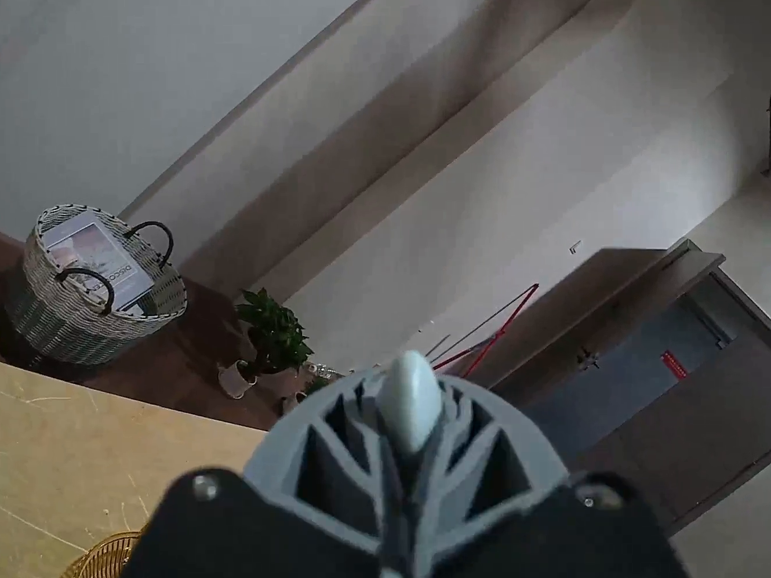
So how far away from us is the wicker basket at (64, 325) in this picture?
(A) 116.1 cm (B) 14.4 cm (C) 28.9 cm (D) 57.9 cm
A

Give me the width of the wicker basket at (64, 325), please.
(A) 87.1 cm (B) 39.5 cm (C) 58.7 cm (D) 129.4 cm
B

